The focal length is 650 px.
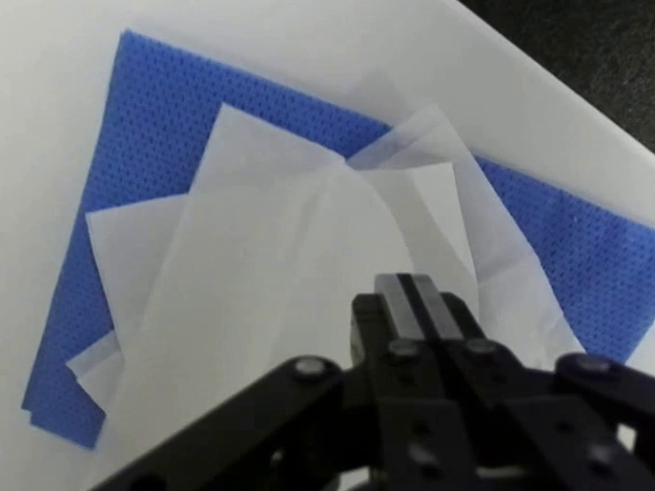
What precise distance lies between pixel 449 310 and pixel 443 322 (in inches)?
0.41

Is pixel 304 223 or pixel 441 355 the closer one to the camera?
pixel 441 355

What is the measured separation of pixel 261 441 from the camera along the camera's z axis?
0.100 meters

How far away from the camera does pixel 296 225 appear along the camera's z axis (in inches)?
10.52

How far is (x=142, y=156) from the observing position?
258mm

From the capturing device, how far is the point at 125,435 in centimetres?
30.0

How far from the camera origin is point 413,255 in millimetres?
270

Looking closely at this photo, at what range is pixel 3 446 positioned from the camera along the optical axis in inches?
12.28

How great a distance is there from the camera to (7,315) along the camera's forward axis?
287mm

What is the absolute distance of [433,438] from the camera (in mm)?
95

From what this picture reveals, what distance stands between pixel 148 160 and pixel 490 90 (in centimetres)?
13.8

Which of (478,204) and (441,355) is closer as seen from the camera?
(441,355)

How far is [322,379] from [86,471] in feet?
0.819

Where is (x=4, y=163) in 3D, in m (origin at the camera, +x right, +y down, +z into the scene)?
(-0.135, -0.034, 0.263)

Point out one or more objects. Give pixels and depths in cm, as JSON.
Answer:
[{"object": "folded blue cloth", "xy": [152, 116], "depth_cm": 25.2}, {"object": "thin white paper sheet", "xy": [248, 277], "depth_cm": 27.5}]

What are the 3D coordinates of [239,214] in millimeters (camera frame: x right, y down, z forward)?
(-36, -13, 264)

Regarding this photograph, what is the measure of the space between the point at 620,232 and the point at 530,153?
0.160 ft

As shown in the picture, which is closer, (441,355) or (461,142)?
(441,355)
